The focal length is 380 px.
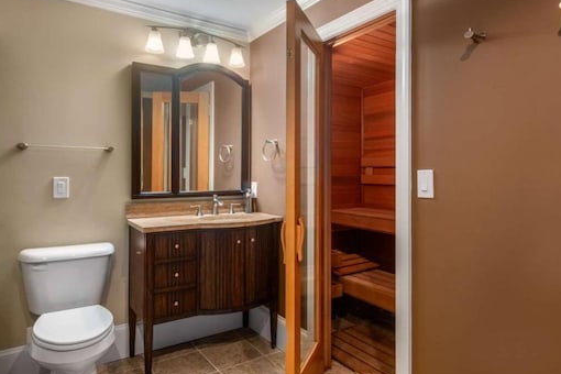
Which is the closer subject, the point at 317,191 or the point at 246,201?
the point at 317,191

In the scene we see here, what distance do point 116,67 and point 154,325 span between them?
1713 mm

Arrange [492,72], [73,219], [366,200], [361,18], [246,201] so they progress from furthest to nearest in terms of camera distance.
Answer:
[366,200], [246,201], [73,219], [361,18], [492,72]

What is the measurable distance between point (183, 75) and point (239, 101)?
0.49 meters

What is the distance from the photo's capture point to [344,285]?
272 centimetres

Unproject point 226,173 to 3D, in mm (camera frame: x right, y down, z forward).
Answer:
(-426, -111, 2994)

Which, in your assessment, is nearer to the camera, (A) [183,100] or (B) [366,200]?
(A) [183,100]

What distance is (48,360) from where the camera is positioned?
5.95 feet

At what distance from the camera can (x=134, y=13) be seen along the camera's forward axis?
259 centimetres

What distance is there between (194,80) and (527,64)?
7.11ft

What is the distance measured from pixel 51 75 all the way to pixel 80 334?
5.06 ft

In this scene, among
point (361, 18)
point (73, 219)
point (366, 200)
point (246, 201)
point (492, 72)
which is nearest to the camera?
point (492, 72)

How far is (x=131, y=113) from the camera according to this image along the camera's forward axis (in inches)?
102

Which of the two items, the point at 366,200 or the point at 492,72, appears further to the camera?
the point at 366,200

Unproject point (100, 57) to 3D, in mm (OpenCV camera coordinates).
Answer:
(-1175, -849, 2489)

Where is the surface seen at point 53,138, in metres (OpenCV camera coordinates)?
(-1.39, -0.30, 2.36)

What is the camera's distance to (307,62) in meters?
2.03

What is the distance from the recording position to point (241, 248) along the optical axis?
2508mm

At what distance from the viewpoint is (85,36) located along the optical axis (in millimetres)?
2445

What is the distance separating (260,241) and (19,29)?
1943mm

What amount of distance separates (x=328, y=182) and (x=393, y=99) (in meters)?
1.49

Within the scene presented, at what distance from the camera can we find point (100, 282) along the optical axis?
2.36 m

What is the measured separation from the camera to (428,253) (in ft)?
5.64
